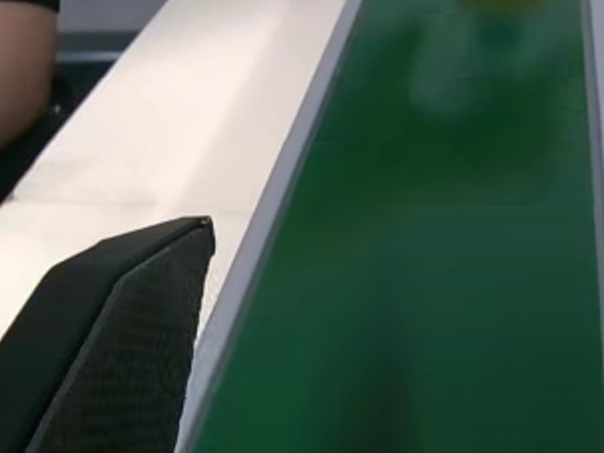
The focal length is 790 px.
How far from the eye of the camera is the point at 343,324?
175mm

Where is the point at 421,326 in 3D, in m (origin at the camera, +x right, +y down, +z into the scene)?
(0.026, 0.022, 0.171)

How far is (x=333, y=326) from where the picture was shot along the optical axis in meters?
0.175

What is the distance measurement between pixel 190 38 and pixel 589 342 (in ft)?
1.158

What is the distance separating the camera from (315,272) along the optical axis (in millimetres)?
189

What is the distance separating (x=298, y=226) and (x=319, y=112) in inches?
2.03

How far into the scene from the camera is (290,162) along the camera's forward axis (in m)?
0.223

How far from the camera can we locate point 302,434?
0.157 meters

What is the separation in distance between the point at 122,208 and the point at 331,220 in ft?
0.564

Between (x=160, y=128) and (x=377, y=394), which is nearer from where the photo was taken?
(x=377, y=394)

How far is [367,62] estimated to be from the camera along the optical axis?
25.9 cm

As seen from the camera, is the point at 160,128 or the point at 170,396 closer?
the point at 170,396

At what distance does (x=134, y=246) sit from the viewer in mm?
90

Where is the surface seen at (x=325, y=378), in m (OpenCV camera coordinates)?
(0.005, 0.031, 0.165)

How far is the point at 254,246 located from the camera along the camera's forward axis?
0.199 metres

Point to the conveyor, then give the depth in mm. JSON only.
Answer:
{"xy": [449, 292], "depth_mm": 177}

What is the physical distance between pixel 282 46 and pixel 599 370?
0.312 metres

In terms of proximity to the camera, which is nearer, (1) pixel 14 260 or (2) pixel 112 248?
(2) pixel 112 248
